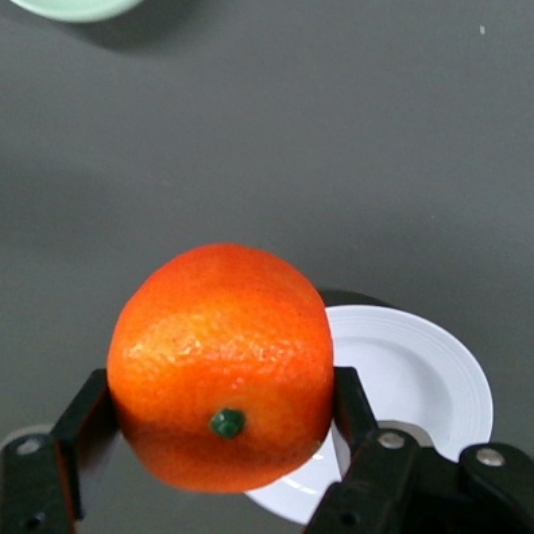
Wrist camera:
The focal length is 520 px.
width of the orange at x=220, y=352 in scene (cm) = 6.1
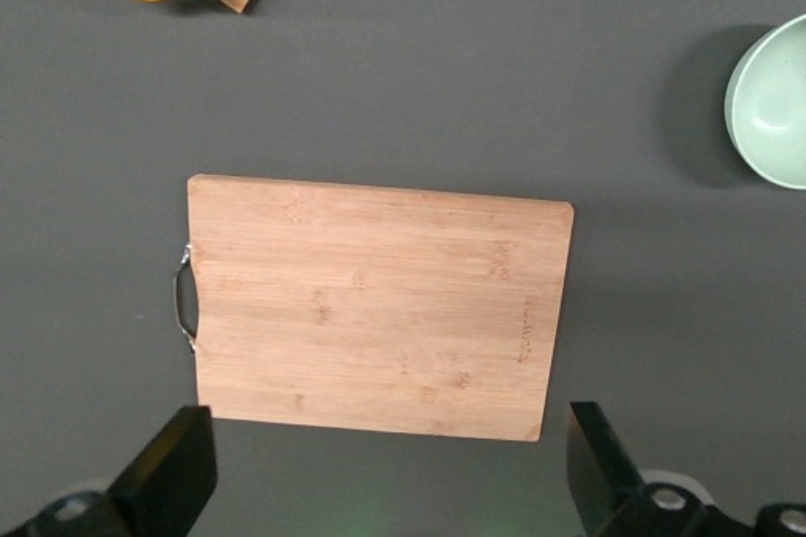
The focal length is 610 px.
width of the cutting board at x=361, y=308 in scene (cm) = 32.5
